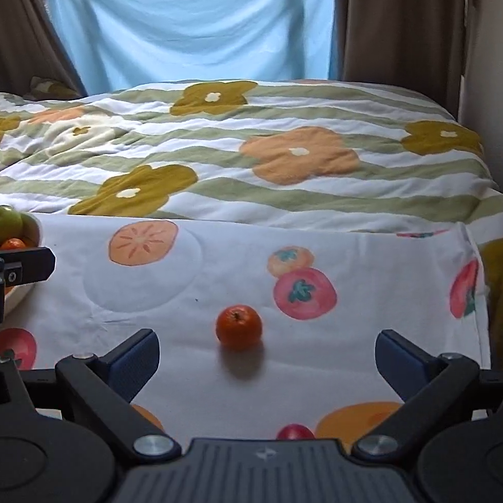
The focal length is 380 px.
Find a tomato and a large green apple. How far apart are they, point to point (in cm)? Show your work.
Tomato: pixel (237, 323), depth ≈ 29.3 cm
Large green apple: pixel (3, 223), depth ≈ 37.6 cm
Offset across the image ≈ 29.9 cm
Depth offset = 37.6 - 29.3 = 8.3 cm
Distance = √(offset across the image² + depth offset²) = √(29.9² + 8.3²) = 31.0 cm
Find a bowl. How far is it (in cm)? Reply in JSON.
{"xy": [32, 230], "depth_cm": 39.8}
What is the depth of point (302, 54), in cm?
145.3
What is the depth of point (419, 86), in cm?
130.7
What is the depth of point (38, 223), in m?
0.39
